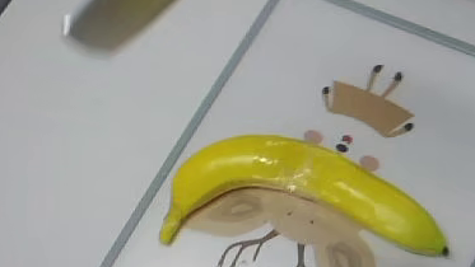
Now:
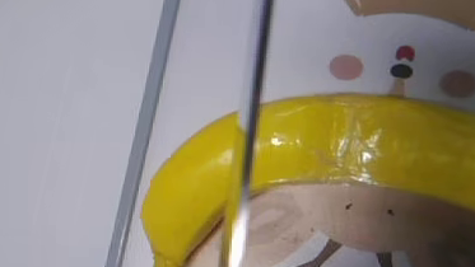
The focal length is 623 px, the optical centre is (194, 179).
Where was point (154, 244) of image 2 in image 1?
[174, 197]
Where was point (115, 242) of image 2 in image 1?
[144, 197]
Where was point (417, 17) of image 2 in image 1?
[359, 122]
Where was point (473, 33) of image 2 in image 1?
[385, 139]
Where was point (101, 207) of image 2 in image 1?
[141, 175]
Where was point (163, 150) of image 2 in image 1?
[192, 152]
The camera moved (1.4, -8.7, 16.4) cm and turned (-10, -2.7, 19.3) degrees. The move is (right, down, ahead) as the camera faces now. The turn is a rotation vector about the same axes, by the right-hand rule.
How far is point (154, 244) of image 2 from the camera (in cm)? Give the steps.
In image 1: (174, 197)
Lens distortion: small
Without the rotation = (174, 197) rotated by (10, 2.7, -19.3) degrees = (192, 90)
Disparity in y = 90 - 244 = -154 px
Pixels from centre = 90 - 179 = -89 px
Depth = (focal length * move down - pixels from centre * move ahead) / disparity = (623 * (-8.7) - (-89) * 16.4) / (-154) = (-5420.1 - (-1459.6)) / (-154) = -3960.5 / (-154) = 25.7 cm
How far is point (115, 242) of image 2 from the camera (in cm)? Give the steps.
In image 1: (144, 197)
Lens distortion: small
Without the rotation = (144, 197) rotated by (10, 2.7, -19.3) degrees = (163, 101)
Disparity in y = 101 - 242 = -141 px
Pixels from centre = 101 - 179 = -78 px
Depth = (focal length * move down - pixels from centre * move ahead) / disparity = (623 * (-8.7) - (-78) * 16.4) / (-141) = (-5420.1 - (-1279.2)) / (-141) = -4140.9 / (-141) = 29.4 cm
